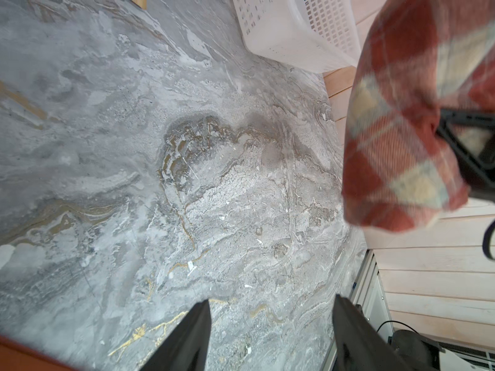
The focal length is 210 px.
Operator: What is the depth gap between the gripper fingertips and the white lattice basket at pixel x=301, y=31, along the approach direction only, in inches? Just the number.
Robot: 10
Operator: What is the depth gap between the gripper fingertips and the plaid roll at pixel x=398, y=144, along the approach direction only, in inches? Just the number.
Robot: 5
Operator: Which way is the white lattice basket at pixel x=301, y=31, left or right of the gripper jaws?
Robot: right
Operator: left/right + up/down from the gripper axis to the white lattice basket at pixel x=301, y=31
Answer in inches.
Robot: 1 to the right, 5 up
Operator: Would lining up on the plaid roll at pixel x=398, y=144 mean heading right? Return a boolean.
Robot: True
